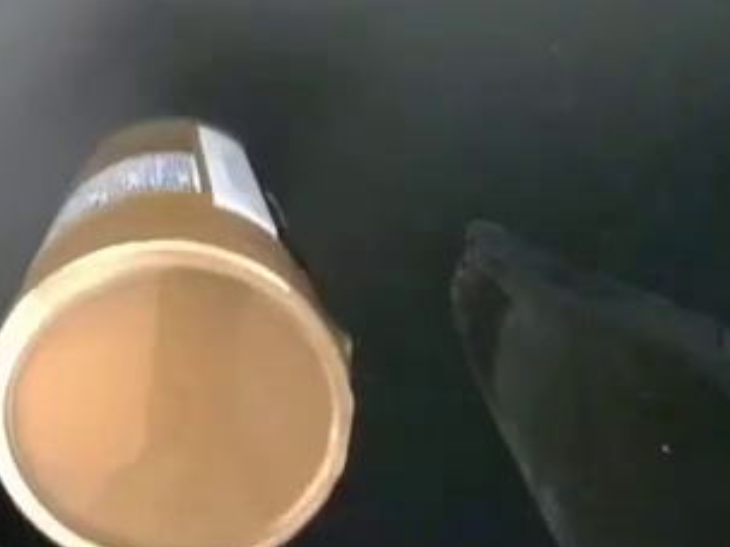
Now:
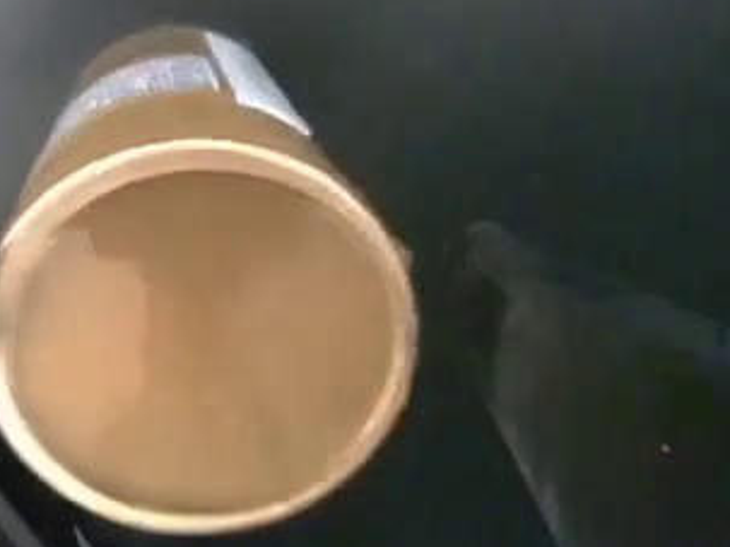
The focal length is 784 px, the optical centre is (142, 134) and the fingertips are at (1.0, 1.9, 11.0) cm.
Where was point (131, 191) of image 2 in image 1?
[118, 278]
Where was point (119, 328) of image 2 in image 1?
[104, 400]
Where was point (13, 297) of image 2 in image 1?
[14, 366]
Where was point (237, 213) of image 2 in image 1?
[206, 302]
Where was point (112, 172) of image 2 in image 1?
[103, 263]
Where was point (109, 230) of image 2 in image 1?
[98, 310]
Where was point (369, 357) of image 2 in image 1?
[311, 435]
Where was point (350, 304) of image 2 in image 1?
[297, 386]
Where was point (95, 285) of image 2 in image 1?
[84, 357]
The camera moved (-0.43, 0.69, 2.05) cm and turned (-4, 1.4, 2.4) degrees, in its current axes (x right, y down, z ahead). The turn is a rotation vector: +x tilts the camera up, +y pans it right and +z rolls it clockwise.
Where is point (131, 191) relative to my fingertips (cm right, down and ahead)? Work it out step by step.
Same point in image 1: (118, 278)
Lens distortion: small
Without the rotation = (118, 278) rotated by (4, -1.4, -2.4) degrees = (104, 223)
Parallax in y = 223 - 191 = 32 px
Pixels from centre = 223 - 134 = 89 px
Depth = (focal length * move down - pixels from centre * move ahead) / parallax = (784 * 0.69 - 89 * 2.05) / 32 = (540.96 - 182.45) / 32 = 358.51 / 32 = 11.2 cm
Right of the camera = (x - centre x) * depth / focal length = (131 - 142) * 11.2 / 784 = -0.2 cm
Down from the camera = (y - centre y) * depth / focal length = (191 - 134) * 11.2 / 784 = 0.8 cm
Offset = (right, down, depth) - fingertips = (-0.2, 0.8, 11.2) - (1.0, 1.9, 11.0) = (-1.2, -1.1, 0.2) cm
Is that point where the fingertips would close? maybe
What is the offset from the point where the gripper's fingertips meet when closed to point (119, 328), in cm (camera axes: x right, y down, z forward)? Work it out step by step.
Same point in image 1: (104, 400)
Lens distortion: small
Without the rotation = (104, 400) rotated by (4, -1.4, -2.4) degrees = (96, 342)
Parallax in x = 96 - 119 = -23 px
Pixels from centre = 96 - 142 = -46 px
Depth = (focal length * move right - pixels from centre * move ahead) / parallax = (784 * (-0.43) - (-46) * 2.05) / (-23) = (-337.12 - (-94.3)) / (-23) = -242.82 / (-23) = 10.6 cm
Right of the camera = (x - centre x) * depth / focal length = (119 - 142) * 10.6 / 784 = -0.3 cm
Down from the camera = (y - centre y) * depth / focal length = (328 - 134) * 10.6 / 784 = 2.6 cm
Offset = (right, down, depth) - fingertips = (-0.3, 2.6, 10.6) - (1.0, 1.9, 11.0) = (-1.3, 0.7, -0.4) cm
Is that point where the fingertips would close? yes
